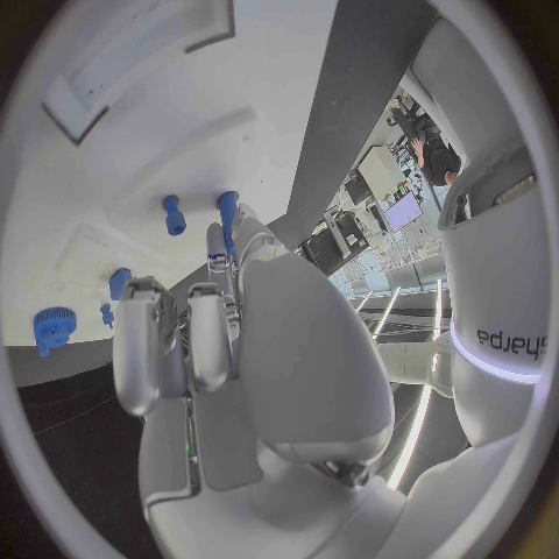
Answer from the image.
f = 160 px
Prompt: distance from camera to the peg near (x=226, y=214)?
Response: 0.125 m or so.

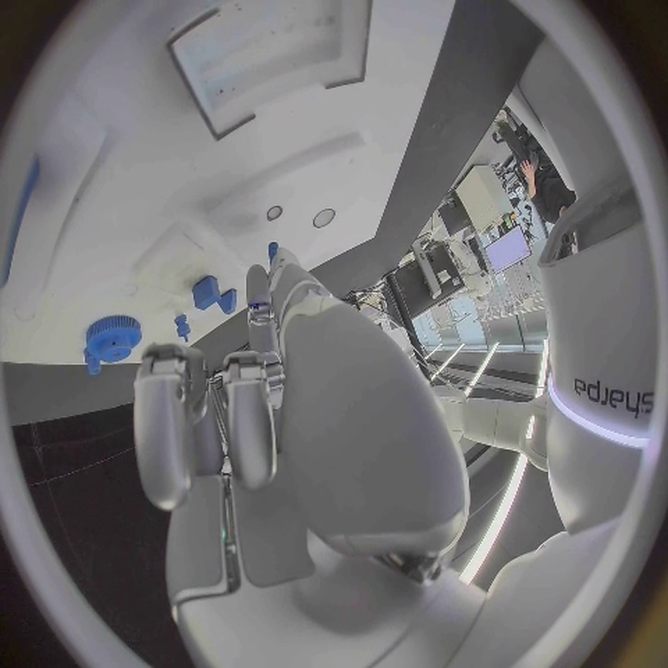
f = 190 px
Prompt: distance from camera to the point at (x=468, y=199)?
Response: 1.484 m or so.

